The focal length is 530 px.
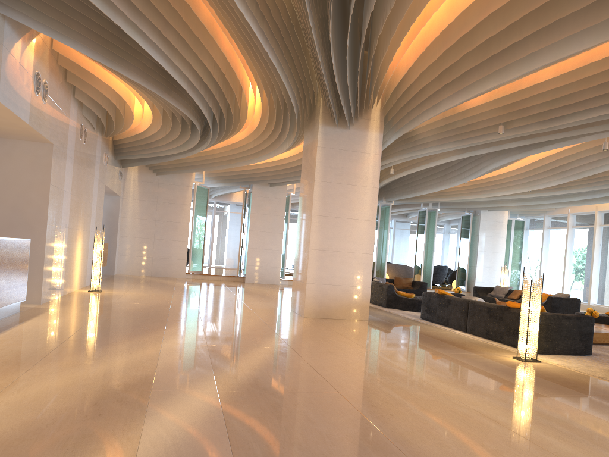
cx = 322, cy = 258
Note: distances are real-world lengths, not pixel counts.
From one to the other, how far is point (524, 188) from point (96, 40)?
40.6 feet

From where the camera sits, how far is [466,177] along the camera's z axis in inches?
571

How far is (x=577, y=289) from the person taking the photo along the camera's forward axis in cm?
1942

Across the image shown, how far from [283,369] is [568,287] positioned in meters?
17.6

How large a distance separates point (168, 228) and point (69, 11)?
41.1ft

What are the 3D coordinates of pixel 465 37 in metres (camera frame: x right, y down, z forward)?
(1.76, -2.73, 6.52)

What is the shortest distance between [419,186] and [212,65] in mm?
10687

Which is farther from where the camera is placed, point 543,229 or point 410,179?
point 543,229

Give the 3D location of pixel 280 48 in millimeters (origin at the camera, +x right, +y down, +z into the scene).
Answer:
(-540, -2681, 6723)

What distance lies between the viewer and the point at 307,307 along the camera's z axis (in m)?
9.63

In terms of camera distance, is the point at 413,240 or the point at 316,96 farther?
the point at 413,240

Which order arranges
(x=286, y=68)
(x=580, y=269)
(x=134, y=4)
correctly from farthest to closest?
(x=580, y=269) > (x=286, y=68) > (x=134, y=4)

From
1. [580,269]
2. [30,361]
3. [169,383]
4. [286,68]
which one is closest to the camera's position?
[169,383]

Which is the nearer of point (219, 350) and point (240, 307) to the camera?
point (219, 350)

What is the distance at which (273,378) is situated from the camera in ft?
15.5

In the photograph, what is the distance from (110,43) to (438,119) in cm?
590

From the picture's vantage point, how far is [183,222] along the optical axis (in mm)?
18570

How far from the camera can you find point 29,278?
8475mm

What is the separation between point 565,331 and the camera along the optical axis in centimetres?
736

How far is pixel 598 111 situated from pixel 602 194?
336 inches

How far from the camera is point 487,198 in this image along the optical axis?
1793cm

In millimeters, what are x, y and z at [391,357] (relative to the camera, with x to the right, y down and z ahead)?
(804, 1166, 6216)

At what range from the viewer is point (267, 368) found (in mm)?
5114
